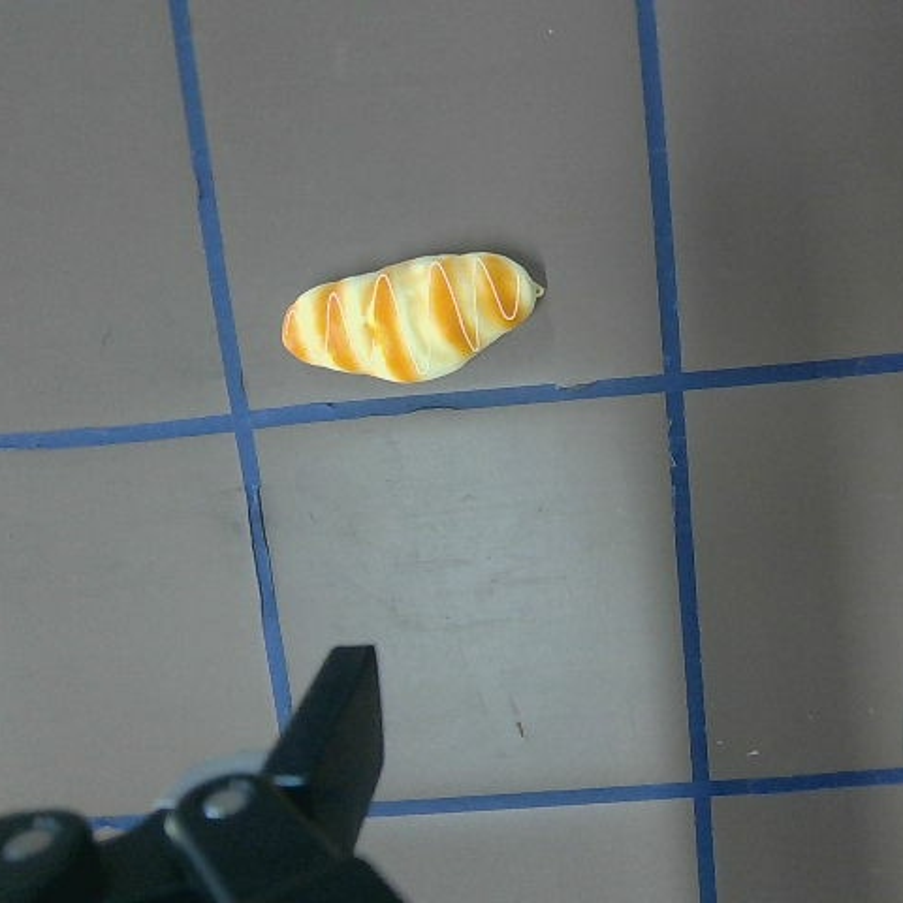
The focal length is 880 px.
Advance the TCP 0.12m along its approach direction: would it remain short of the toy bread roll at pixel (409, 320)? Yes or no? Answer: Yes.
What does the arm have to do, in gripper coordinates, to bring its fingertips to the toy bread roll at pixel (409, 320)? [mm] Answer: 105mm left, then 43mm up, then 294mm forward.
